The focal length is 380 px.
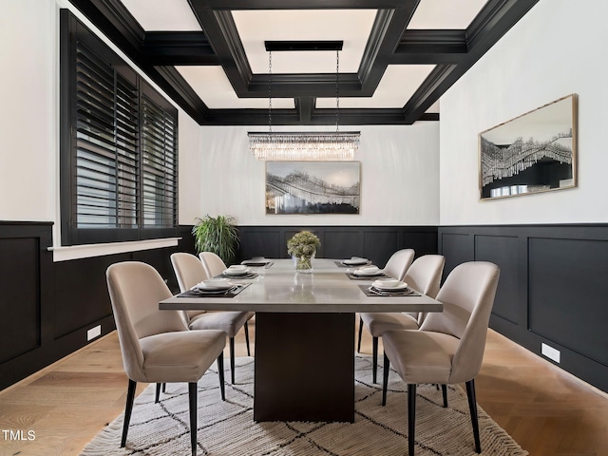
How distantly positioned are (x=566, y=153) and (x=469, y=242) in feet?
5.81

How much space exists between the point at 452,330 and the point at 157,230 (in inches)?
145

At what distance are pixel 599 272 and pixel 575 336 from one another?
1.70 feet

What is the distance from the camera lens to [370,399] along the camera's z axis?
2.36m

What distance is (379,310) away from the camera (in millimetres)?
1656

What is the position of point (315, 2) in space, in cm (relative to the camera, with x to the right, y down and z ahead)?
(9, -174, 297)

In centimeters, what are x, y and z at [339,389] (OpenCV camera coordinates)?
(19, 87, 208)

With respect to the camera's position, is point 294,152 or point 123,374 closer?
point 123,374

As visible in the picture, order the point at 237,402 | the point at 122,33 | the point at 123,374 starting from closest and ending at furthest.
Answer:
the point at 237,402 → the point at 123,374 → the point at 122,33

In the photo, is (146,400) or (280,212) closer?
(146,400)

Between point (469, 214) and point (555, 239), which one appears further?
point (469, 214)

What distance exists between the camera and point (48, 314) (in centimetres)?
280

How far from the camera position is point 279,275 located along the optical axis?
2648 millimetres

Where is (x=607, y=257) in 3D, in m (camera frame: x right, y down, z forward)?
(1.90, 0.19, 2.40)

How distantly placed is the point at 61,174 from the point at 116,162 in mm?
767

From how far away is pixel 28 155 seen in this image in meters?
2.59

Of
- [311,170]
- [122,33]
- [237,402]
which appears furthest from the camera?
[311,170]

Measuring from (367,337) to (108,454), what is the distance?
8.17 ft

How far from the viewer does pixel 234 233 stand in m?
6.38

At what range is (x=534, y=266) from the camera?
3.18m

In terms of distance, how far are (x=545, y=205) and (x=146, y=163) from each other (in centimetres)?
393

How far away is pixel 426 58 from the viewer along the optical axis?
3.92 meters

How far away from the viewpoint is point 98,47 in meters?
3.27
